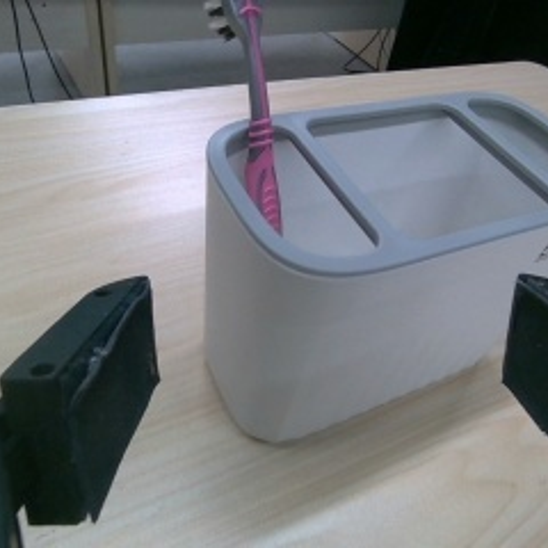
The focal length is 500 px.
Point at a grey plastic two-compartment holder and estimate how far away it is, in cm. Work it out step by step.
Location: (446, 195)
Opposite edges: (393, 104), (426, 385)
Span in the image = √((426 - 393)² + (385 - 104)²) = 283 px
True span ≈ 12.6 cm
Distance from the camera = focal length × true span / span in the image = 500 × 12.6 / 283 = 22.3 cm
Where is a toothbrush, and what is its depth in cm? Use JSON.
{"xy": [261, 165], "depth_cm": 16.9}
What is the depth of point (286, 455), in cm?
20.9
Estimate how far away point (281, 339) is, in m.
0.15
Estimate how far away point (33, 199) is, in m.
0.29
